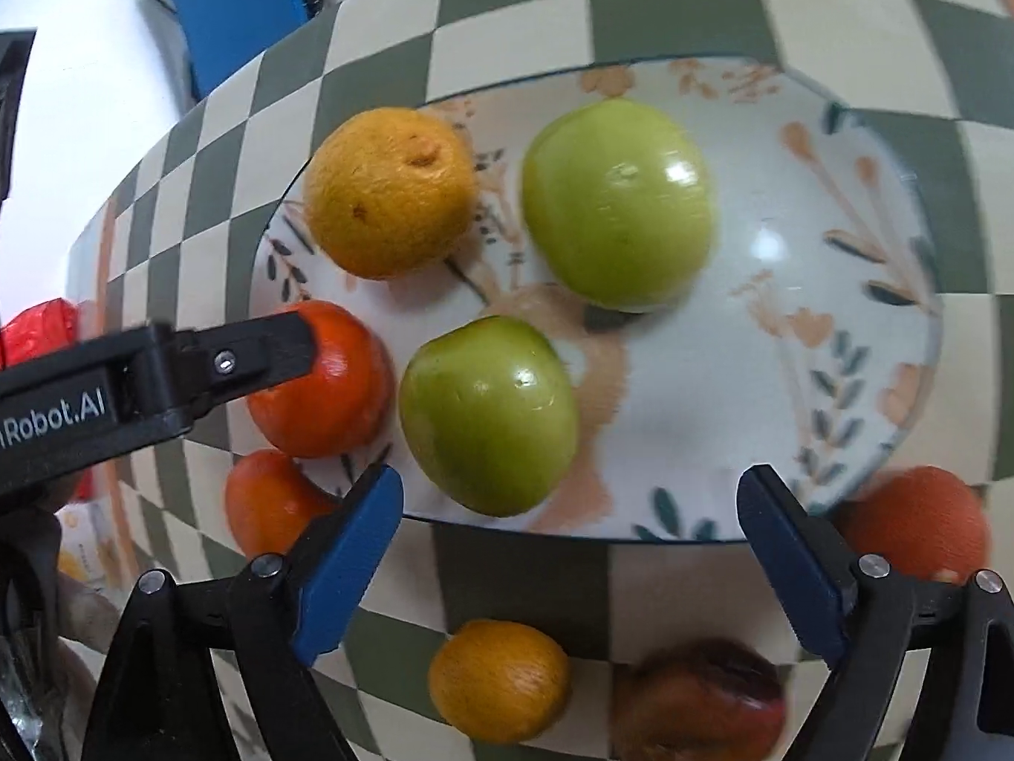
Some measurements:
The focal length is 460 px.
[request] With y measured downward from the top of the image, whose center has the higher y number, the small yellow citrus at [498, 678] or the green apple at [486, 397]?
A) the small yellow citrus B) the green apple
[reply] A) the small yellow citrus
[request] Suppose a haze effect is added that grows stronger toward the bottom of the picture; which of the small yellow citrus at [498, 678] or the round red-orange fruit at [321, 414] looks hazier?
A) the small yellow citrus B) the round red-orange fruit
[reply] A) the small yellow citrus
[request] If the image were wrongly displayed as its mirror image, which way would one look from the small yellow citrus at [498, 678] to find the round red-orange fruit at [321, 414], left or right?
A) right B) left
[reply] A) right
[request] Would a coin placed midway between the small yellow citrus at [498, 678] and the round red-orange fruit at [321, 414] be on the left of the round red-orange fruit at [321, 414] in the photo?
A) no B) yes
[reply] A) no
